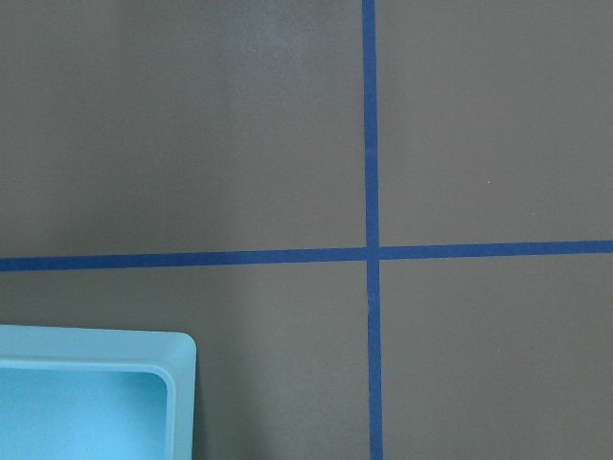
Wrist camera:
The light blue bin @ (95,345) vs the brown table @ (192,126), which is nearer the lens? light blue bin
Does the gap between the lens and the spot at pixel (583,21) exceed 18 centimetres? Write 1 for yes and 0 for no. 1
Quick one: depth of the crossing @ (374,253) (cm)? Just the number. 34.6
Depth to the spot at pixel (488,135), please. In cm, please. Just the number. 34.7
In this image, is the spot at pixel (473,305) over 20 centimetres away from the camera? Write 1 for yes and 0 for no. 1
If I'm looking through this camera, how far away is the spot at pixel (437,225) (cm)? Just the number. 34.8
How far is the light blue bin @ (95,345) to the crossing @ (374,253) (cm)? Just the number. 20.6
What is the depth value of the spot at pixel (190,421) (cm)? Just the number. 31.6
